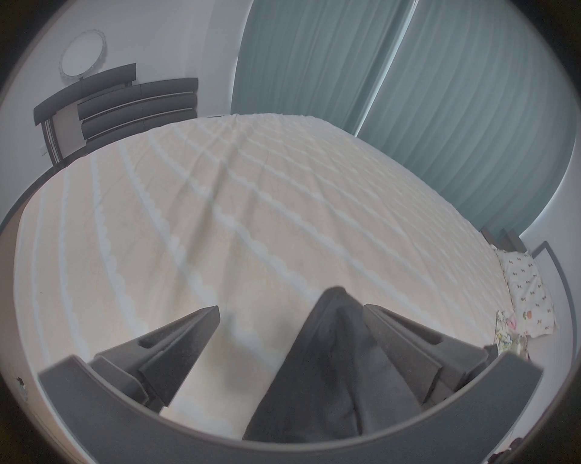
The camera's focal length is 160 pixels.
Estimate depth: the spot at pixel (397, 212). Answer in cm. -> 34.2cm.
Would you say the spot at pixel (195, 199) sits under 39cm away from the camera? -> Yes.
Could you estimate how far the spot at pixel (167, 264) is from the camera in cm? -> 13.4cm.
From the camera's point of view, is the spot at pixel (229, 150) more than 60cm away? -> No.
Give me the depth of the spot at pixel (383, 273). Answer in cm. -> 20.4cm.
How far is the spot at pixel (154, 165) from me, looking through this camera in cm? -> 22.4cm.
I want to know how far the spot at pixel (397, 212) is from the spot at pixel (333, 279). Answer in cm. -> 28.9cm.
